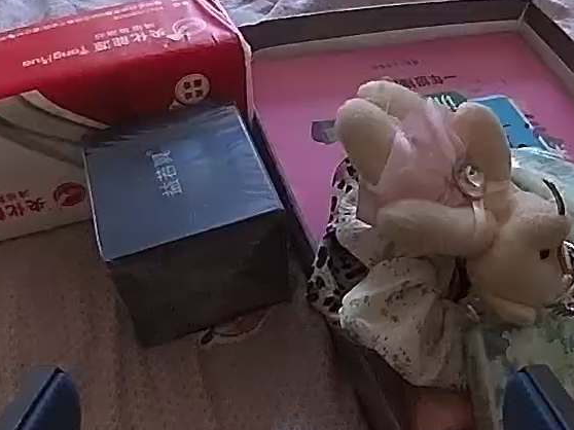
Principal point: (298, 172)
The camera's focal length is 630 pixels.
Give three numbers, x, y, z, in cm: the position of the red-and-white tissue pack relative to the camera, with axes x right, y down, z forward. (-11.4, -4.1, 26.0)
